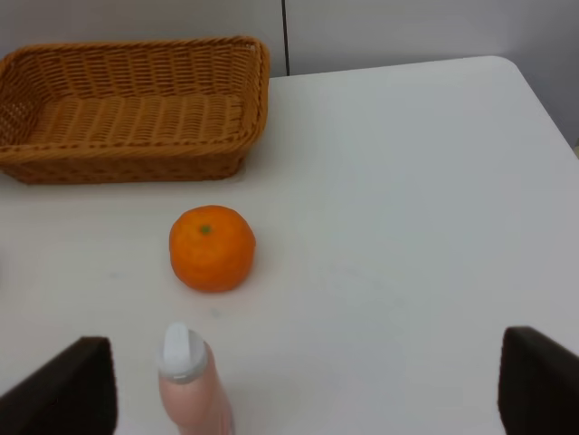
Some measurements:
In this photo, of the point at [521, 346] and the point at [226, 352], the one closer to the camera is the point at [521, 346].
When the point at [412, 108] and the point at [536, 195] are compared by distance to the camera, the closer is the point at [536, 195].
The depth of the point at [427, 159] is 55.9 cm.
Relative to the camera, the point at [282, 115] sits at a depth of 62.4 cm.
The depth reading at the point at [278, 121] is 61.7 cm.
